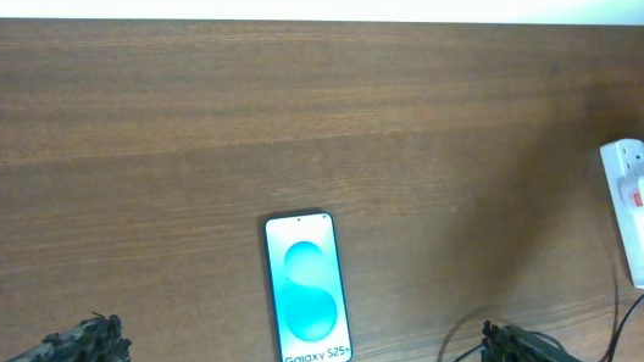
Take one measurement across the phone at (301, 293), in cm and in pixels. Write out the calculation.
Real size ≈ 7.3 cm
Opposite edges: (273, 297), (342, 288)
Size in the image = √((342 − 273)² + (297 − 288)²) = 70 px
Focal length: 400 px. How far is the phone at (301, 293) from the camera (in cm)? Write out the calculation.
Depth = focal length × real size ÷ size in the image = 400 × 7.3 ÷ 70 = 41.7 cm
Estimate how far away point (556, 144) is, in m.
0.55
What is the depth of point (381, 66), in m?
0.49
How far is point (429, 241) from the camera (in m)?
0.47
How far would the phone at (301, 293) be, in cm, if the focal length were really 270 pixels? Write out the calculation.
Depth = focal length × real size ÷ size in the image = 270 × 7.3 ÷ 70 = 28.2 cm
